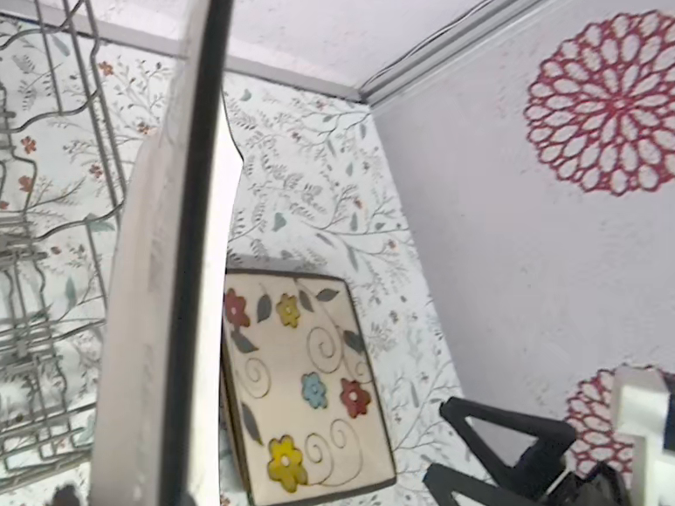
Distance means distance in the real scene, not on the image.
[request] what is distance between point (x=415, y=66) and point (x=575, y=269)
[reply] About 34.9 cm.
[request] the depth at point (x=575, y=269)?
[reply] I'd say 90.4 cm.
[request] Which is further off, point (x=415, y=66) or point (x=642, y=209)?
[reply] Point (x=415, y=66) is further away.
[request] How far back from the lens is point (x=627, y=96)?
[reply] 86.5 cm.
[request] Give the depth of point (x=454, y=167) relative to the camera.
[reply] Maybe 99.3 cm.
